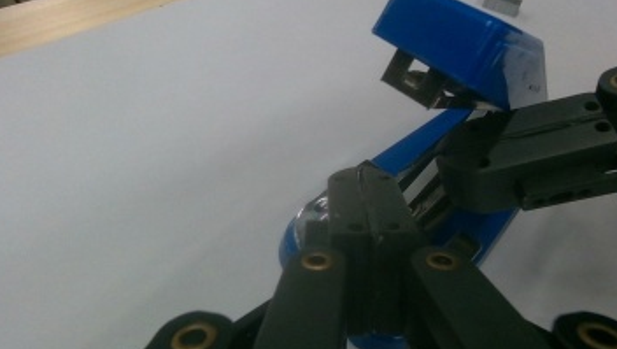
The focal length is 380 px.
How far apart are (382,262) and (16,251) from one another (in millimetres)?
136

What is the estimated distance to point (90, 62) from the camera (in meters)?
0.20

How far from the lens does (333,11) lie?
0.821 ft

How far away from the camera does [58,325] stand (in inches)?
4.73

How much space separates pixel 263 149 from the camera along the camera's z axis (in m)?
0.17

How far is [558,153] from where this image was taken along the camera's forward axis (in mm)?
86

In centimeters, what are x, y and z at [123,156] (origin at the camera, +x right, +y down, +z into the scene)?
(-7.9, -0.7, 16.4)

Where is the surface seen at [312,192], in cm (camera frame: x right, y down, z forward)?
(0.2, 0.7, 15.8)

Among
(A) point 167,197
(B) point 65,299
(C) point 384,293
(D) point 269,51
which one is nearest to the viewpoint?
(C) point 384,293

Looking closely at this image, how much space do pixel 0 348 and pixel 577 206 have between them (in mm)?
214

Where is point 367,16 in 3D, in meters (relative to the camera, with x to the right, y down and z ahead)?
(0.038, -0.103, 0.248)

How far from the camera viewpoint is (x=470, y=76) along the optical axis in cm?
8.1

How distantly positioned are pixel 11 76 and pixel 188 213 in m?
0.13

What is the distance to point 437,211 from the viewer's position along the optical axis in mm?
115

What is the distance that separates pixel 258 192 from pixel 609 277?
0.14m

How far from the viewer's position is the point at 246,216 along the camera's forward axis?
14.8 cm

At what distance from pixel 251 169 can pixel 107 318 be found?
0.07 metres

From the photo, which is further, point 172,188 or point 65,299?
point 172,188

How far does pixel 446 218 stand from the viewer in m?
0.12

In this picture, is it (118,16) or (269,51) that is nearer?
(269,51)

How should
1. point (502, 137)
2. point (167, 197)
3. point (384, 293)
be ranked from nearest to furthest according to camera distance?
point (384, 293) → point (502, 137) → point (167, 197)

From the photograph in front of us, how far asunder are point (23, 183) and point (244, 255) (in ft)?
0.31

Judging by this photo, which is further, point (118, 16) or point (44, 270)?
point (118, 16)
